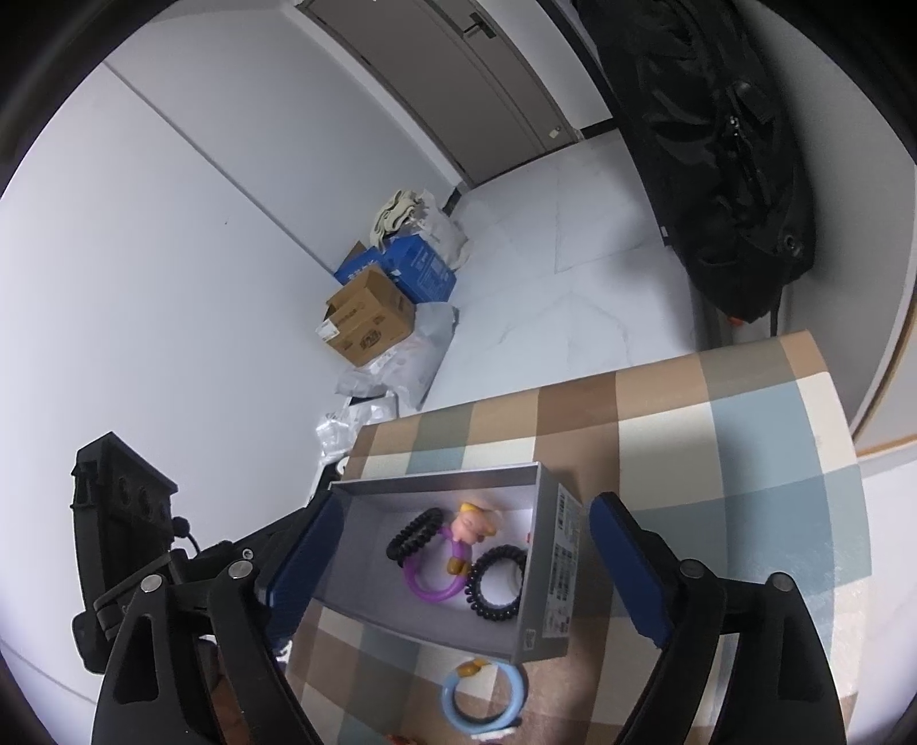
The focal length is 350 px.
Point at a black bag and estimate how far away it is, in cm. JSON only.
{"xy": [727, 208], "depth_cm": 22.0}
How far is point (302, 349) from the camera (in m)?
1.10
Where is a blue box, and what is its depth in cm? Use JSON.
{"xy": [412, 265], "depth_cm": 121.1}
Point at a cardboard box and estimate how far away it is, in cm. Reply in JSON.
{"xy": [371, 314], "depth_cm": 104.2}
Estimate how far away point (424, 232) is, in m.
1.29
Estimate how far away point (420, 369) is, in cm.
106.2
